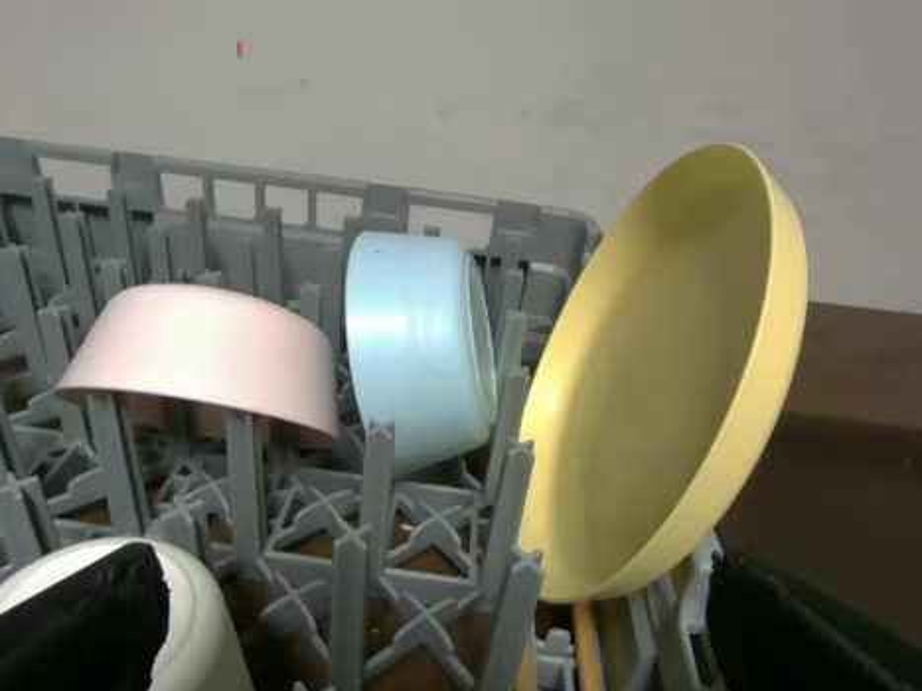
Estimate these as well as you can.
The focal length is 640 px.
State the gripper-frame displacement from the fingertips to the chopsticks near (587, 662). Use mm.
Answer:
right by 61, down by 142 and forward by 99
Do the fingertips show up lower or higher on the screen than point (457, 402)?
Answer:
lower
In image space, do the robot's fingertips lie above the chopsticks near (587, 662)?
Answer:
yes
